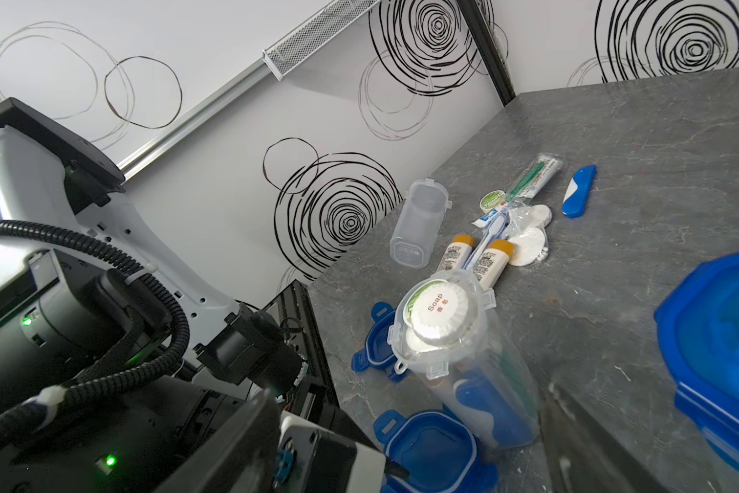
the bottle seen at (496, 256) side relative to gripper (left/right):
right
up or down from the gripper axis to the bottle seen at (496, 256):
down
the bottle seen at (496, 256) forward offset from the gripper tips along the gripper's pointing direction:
12 inches
